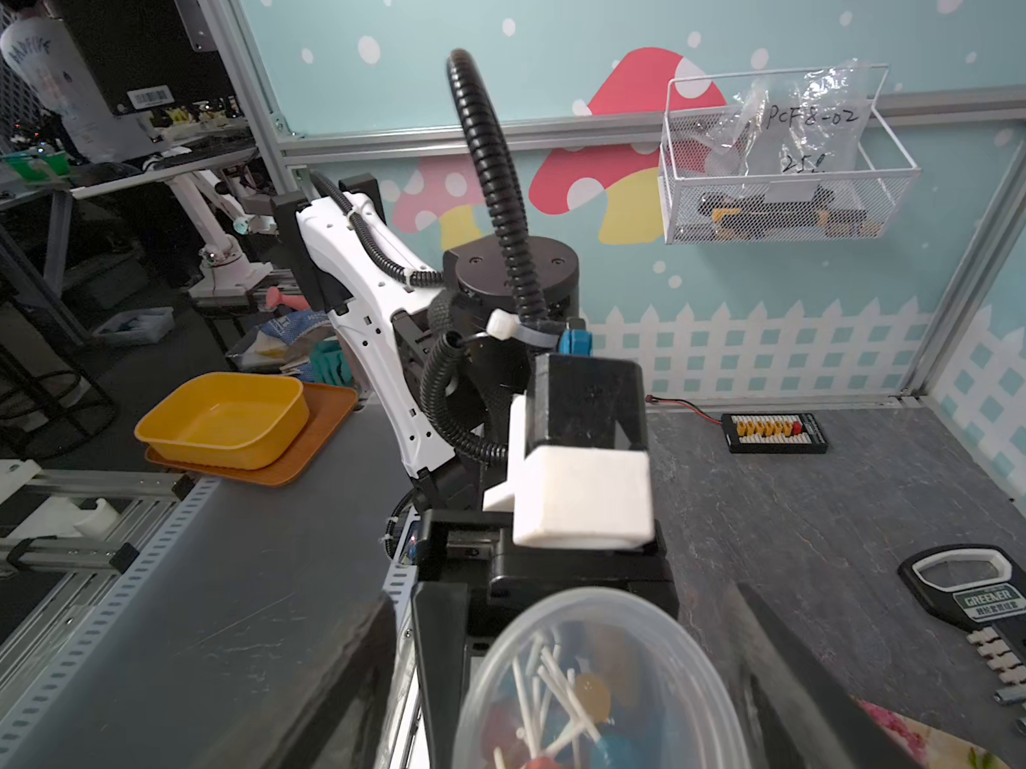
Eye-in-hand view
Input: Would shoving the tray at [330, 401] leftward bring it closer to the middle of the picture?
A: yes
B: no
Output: B: no
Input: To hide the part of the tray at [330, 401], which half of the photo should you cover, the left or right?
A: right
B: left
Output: B: left
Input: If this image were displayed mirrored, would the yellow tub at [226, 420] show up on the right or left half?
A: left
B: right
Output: B: right
